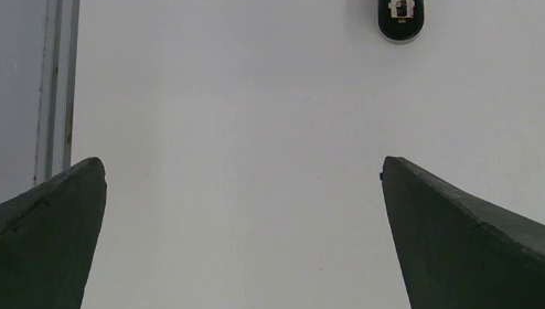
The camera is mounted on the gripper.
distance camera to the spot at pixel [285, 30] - 33.7 cm
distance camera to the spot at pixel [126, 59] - 36.3 cm
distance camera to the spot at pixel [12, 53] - 38.9 cm
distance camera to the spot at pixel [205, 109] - 34.5 cm
